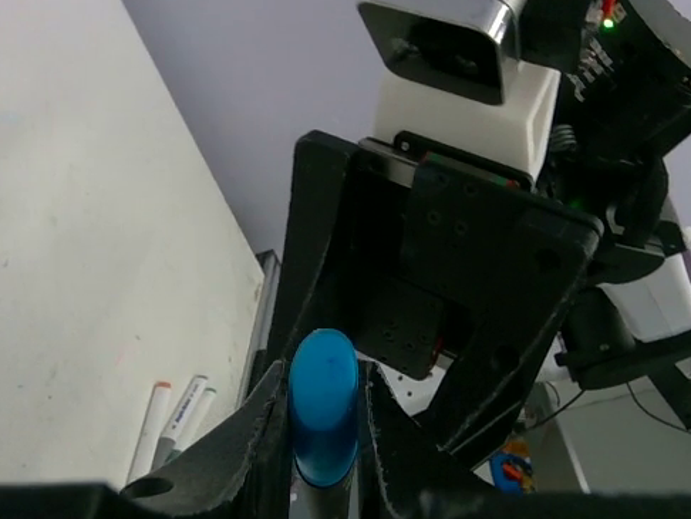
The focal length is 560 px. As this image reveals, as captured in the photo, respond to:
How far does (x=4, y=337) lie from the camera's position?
339mm

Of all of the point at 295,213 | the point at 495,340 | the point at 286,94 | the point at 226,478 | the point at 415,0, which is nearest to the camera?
the point at 226,478

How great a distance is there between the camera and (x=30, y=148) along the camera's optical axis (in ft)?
1.34

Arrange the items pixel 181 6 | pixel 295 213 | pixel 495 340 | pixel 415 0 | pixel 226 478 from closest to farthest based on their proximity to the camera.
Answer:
pixel 226 478 < pixel 415 0 < pixel 495 340 < pixel 295 213 < pixel 181 6

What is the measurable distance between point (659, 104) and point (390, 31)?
113 millimetres

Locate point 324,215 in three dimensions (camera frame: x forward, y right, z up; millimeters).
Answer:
(188, -7, 15)

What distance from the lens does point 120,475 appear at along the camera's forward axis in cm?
40.1

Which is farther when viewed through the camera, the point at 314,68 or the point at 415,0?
the point at 314,68

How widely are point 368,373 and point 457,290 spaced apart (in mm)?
62

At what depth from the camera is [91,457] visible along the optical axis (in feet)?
1.25

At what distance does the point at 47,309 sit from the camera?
0.38 metres

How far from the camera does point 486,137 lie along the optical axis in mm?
176

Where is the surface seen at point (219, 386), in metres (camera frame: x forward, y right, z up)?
(0.585, -0.132, -0.133)

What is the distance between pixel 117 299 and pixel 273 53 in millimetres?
376

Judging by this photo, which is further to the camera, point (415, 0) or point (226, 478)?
point (415, 0)

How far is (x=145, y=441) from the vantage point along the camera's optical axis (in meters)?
0.43

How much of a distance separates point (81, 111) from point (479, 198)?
428 millimetres

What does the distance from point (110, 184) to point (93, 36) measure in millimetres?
154

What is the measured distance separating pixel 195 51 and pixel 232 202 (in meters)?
0.21

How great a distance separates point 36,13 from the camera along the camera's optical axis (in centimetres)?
46.2

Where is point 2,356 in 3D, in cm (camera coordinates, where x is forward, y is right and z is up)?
(33.3, -20.4, -5.8)

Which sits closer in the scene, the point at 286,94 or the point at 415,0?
the point at 415,0

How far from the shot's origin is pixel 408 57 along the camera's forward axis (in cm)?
16.7
